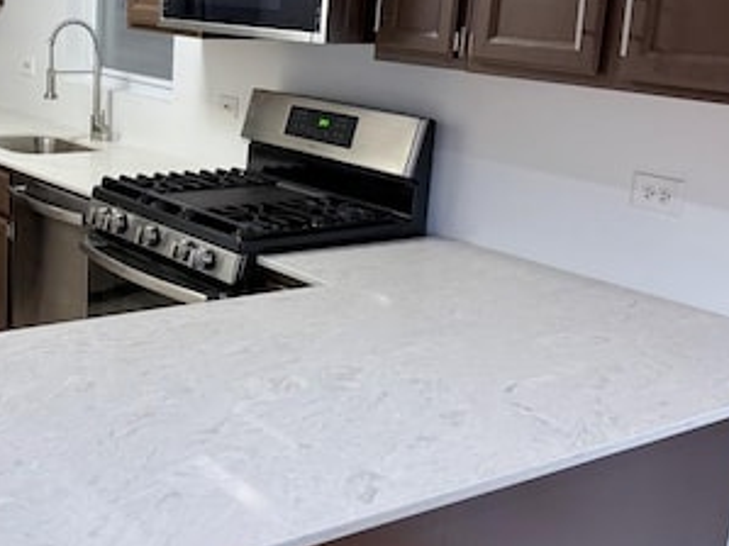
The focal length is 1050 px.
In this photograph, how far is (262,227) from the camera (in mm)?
2587

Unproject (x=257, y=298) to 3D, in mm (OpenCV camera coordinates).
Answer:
(-227, 54, 2215)

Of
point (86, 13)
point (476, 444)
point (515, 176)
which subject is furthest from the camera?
point (86, 13)

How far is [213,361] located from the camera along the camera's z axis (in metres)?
1.82

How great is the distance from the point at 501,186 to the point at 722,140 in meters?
0.59

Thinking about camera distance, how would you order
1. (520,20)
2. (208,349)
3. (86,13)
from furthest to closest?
(86,13) > (520,20) > (208,349)

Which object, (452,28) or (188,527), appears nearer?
(188,527)

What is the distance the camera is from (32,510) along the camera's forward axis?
1.26 meters

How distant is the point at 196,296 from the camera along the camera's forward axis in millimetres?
2567

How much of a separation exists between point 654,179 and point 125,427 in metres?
1.40

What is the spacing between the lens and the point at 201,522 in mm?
1282

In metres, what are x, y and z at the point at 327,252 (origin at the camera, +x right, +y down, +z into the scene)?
(-0.09, -0.05, 2.65)

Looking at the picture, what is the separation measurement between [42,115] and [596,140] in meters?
2.94

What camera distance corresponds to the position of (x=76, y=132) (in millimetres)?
4376

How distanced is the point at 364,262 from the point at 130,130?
188cm

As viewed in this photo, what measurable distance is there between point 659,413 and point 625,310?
58cm

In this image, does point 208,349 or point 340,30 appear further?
point 340,30

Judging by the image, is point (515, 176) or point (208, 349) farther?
point (515, 176)

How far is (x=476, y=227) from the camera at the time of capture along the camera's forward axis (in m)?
2.82

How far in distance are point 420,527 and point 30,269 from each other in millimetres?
2216

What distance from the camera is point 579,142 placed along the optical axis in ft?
8.36

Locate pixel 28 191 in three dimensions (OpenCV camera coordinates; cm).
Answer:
(-113, -27, 344)

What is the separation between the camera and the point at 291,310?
7.08 feet
